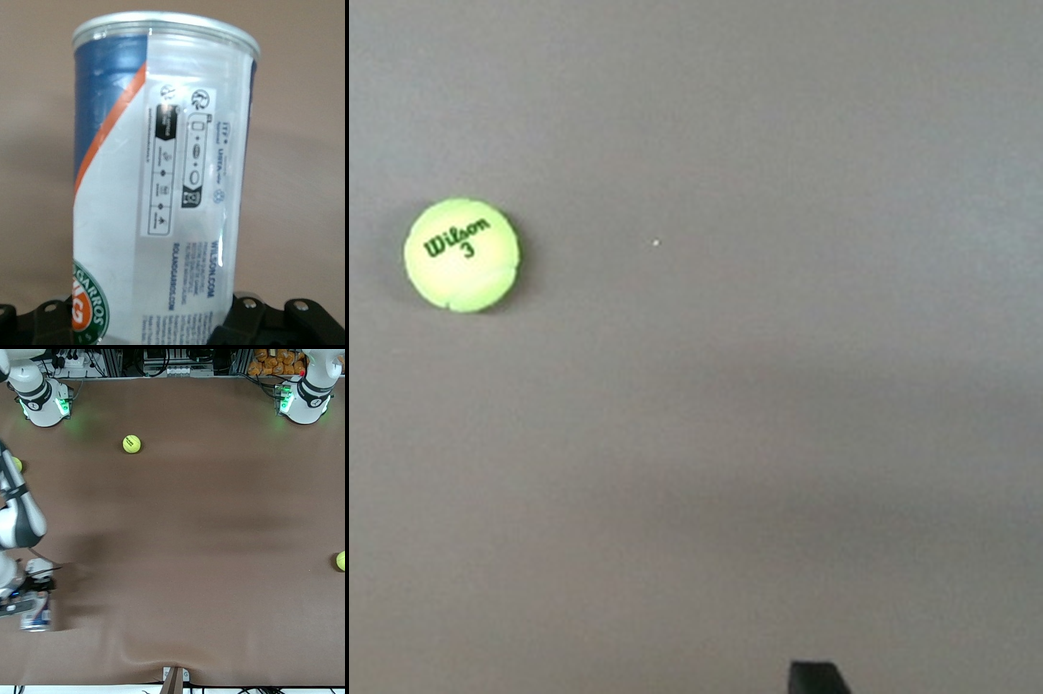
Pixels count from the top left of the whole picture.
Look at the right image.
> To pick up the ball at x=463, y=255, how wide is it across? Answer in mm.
Around 70mm, I'd say.
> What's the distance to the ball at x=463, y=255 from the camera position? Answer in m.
It's roughly 0.545m from the lens.
